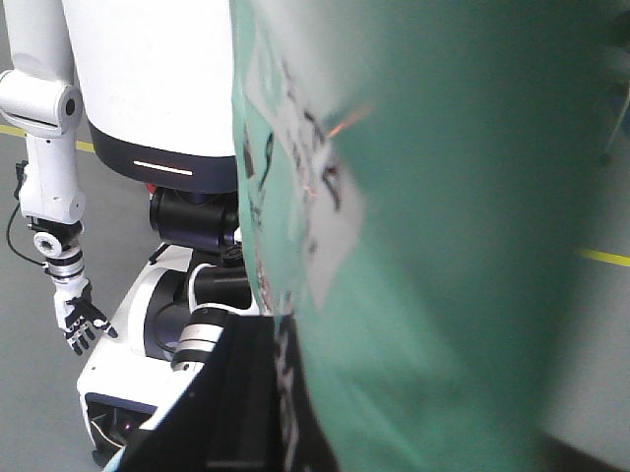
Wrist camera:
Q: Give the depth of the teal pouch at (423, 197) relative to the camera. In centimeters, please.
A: Its depth is about 11.4 centimeters.
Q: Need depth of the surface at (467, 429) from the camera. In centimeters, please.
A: I'd say 9.0 centimeters.
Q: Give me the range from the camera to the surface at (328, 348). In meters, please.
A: Roughly 0.089 meters from the viewpoint.
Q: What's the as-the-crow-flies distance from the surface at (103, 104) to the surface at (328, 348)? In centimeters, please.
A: Approximately 60.1 centimeters.
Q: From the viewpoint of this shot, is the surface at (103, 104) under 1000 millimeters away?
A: yes
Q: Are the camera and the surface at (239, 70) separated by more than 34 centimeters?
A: no
